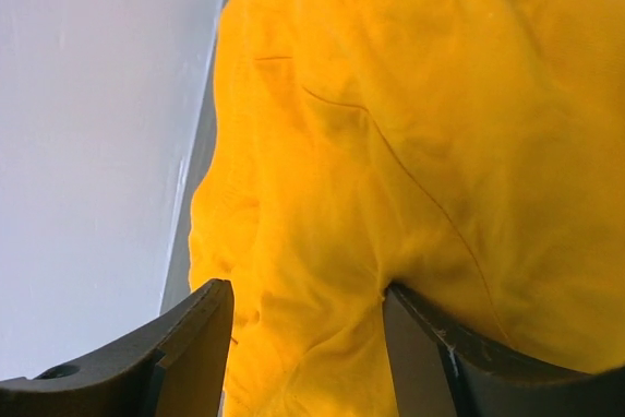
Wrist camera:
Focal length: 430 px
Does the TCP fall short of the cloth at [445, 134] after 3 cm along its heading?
Nope
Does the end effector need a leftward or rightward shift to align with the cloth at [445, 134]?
Right
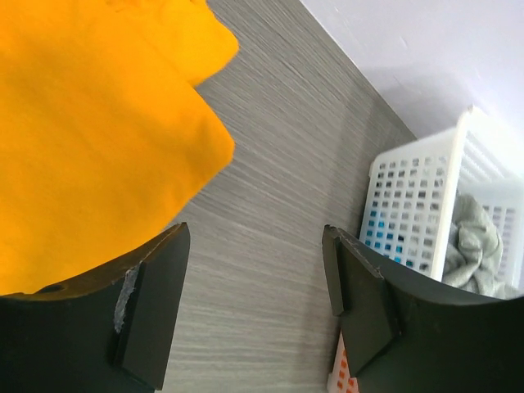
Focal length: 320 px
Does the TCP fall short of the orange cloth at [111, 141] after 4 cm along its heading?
Yep
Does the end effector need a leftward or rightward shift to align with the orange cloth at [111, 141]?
Left
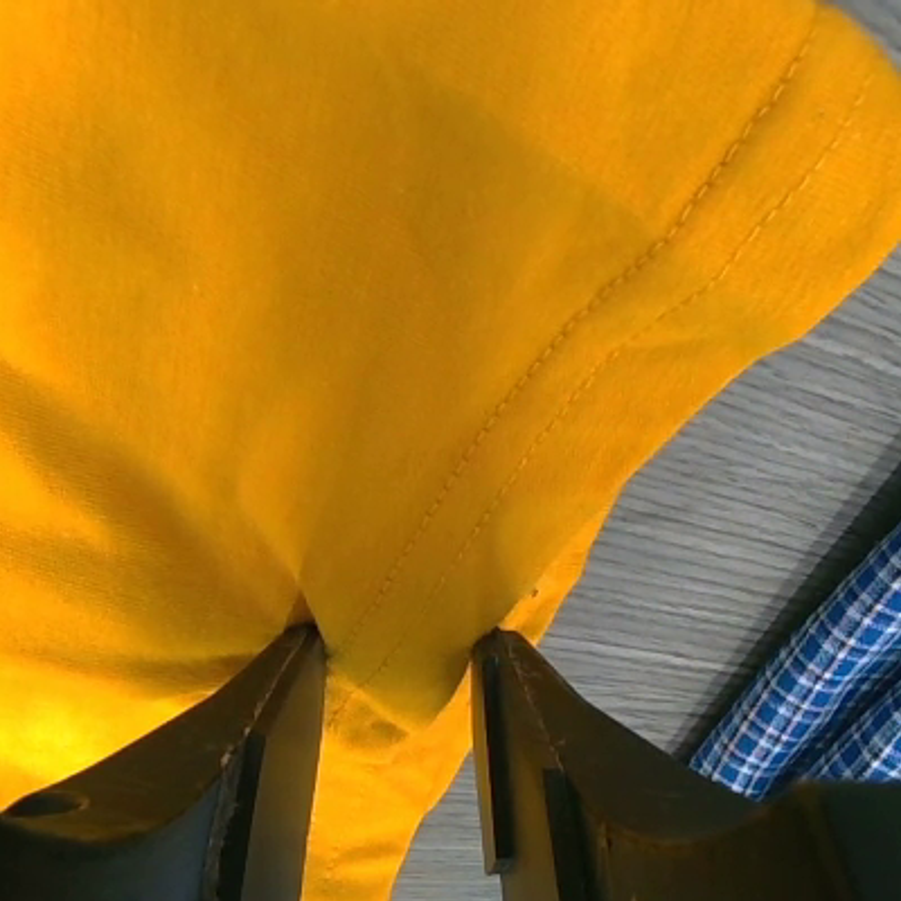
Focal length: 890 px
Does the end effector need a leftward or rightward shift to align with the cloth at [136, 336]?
Left
